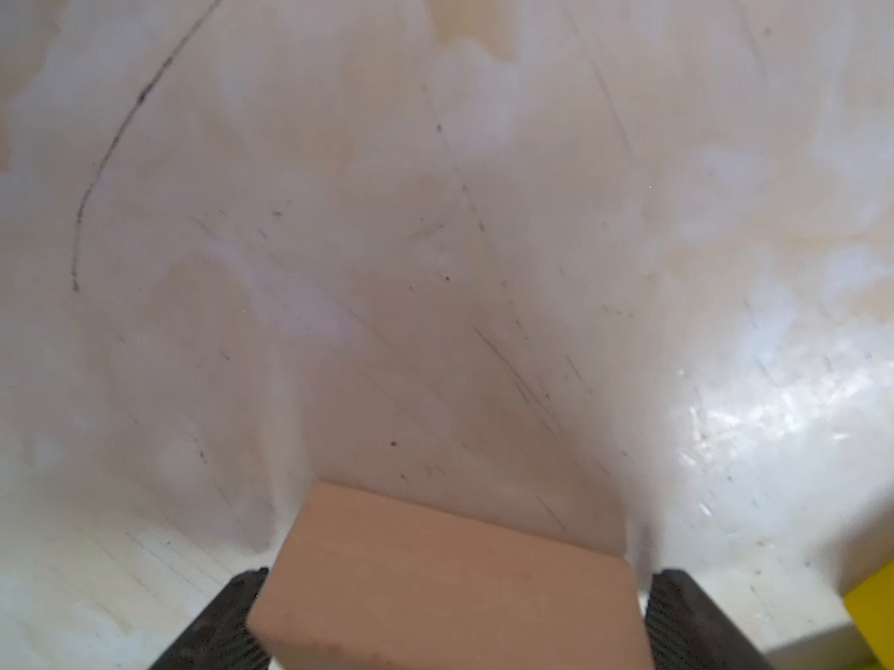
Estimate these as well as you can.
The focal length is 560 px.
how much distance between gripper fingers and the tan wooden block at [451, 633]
About 0.7 in from the tan wooden block at [451, 633].

